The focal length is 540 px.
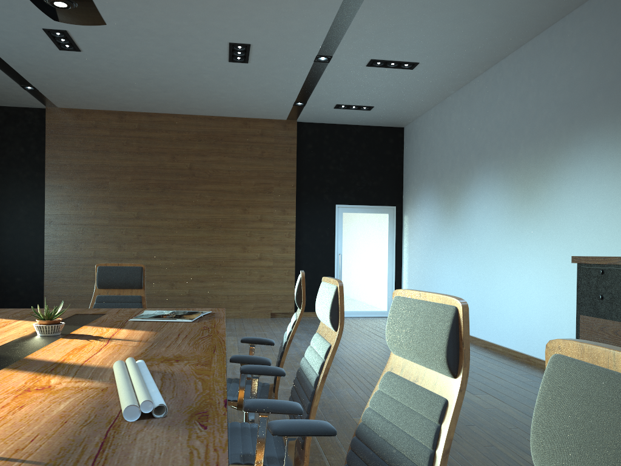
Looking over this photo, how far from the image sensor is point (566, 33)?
555cm

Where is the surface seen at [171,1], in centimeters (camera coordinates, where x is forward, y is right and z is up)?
(535, -139, 255)

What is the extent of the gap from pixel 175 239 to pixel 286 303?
2.35 m

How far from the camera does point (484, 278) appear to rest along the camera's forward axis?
7.20 meters

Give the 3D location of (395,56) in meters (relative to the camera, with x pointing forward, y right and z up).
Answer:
(6.76, 1.07, 2.53)

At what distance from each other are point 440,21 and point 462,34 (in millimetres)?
472

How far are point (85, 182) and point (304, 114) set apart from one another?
4068 mm

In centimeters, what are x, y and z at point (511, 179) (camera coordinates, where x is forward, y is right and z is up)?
(657, 246, 95)

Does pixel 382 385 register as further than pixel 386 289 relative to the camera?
No

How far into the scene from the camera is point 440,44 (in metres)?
6.36

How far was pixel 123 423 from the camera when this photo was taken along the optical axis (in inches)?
52.6

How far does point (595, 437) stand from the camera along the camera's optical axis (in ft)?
1.98

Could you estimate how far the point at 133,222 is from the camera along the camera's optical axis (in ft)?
31.6

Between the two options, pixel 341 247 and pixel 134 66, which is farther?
pixel 341 247

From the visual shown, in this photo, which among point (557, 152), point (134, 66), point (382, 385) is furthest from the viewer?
point (134, 66)

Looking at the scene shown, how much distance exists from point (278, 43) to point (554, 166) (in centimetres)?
344

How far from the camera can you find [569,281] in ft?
17.9

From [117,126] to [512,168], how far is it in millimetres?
6745

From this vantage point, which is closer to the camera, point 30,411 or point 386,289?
point 30,411

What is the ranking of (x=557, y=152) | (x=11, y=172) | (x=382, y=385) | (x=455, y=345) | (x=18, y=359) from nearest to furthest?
1. (x=455, y=345)
2. (x=382, y=385)
3. (x=18, y=359)
4. (x=557, y=152)
5. (x=11, y=172)

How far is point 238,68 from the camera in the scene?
287 inches

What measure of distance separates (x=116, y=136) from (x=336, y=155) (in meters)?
4.02

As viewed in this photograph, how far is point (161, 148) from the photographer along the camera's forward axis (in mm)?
9700
